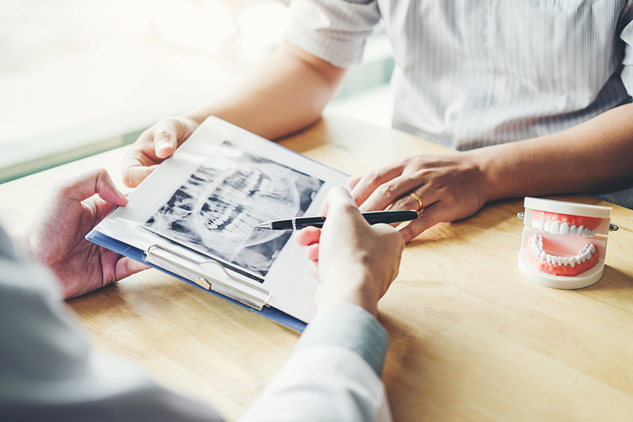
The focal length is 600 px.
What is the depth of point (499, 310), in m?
0.48
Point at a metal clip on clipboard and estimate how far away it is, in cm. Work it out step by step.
Location: (208, 276)
Edges: (147, 250), (268, 302)
Span in the image = √((268 - 147)² + (302 - 250)²) = 132 px
True span ≈ 10.1 cm
Distance = focal length × true span / span in the image = 600 × 10.1 / 132 = 45.9 cm
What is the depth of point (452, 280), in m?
0.50
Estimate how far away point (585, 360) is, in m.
0.43
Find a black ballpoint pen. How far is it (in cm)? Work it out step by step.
Location: (319, 219)
Edges: (255, 226), (417, 214)
Span in the image = √((417 - 255)² + (226 - 214)²) = 162 px
True span ≈ 13.8 cm
Distance = focal length × true span / span in the image = 600 × 13.8 / 162 = 51.1 cm
